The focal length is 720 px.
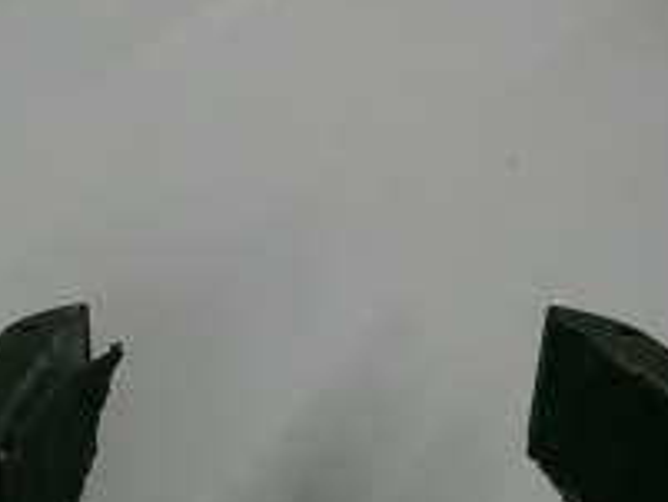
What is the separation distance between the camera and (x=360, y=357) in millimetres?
186

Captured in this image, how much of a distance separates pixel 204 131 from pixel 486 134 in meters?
0.092

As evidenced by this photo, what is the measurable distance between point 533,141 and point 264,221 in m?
0.098

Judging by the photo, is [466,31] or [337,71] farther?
[466,31]

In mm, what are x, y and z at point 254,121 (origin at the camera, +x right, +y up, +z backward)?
(-26, 41, -231)

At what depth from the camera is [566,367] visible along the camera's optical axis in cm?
9.7

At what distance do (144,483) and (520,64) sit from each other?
7.78 inches

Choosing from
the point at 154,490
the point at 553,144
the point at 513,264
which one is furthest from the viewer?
the point at 553,144

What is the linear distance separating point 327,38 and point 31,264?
134 millimetres

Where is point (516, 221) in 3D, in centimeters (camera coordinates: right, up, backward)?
(5.4, 0.8, -22.5)

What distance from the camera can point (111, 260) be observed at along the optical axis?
189 millimetres

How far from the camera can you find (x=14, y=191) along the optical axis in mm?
197

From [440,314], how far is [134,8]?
153 mm

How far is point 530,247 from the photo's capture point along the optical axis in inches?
8.63

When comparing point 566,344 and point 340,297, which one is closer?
point 566,344

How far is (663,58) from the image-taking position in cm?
28.9

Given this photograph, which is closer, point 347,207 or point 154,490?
point 154,490

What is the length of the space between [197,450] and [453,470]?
0.199 feet

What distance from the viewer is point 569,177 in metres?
0.241

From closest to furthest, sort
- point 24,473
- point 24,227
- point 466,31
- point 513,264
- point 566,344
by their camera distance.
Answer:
1. point 24,473
2. point 566,344
3. point 24,227
4. point 513,264
5. point 466,31

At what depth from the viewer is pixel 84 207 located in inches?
7.80

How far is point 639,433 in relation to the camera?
0.274 ft

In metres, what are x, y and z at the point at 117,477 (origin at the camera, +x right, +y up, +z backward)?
(-0.048, -0.051, -0.154)
